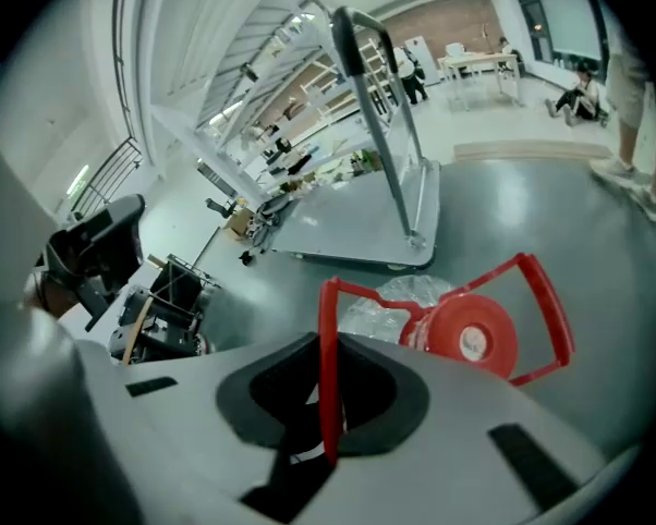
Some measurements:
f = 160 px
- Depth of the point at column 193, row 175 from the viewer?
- 4.21 metres
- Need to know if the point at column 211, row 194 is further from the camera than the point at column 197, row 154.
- yes
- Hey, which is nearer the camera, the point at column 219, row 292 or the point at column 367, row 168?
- the point at column 367, row 168
